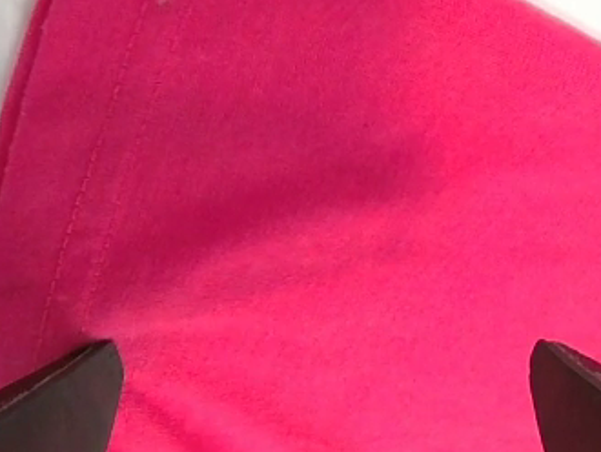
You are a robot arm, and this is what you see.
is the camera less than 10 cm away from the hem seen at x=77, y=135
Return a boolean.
false
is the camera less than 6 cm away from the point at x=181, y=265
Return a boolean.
false
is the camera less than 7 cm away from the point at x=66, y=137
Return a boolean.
false
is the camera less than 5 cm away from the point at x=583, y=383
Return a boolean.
false
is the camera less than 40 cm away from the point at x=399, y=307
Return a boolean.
true
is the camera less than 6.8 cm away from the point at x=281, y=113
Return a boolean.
false
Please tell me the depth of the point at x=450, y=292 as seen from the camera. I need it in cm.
18.0
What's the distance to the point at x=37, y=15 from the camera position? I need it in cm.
11.5
